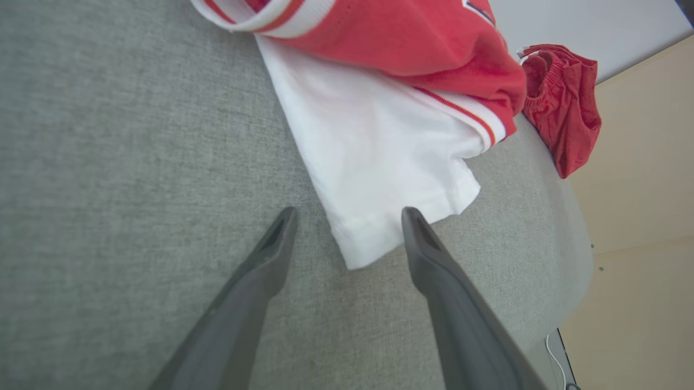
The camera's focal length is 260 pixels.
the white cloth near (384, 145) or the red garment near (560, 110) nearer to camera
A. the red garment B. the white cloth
B
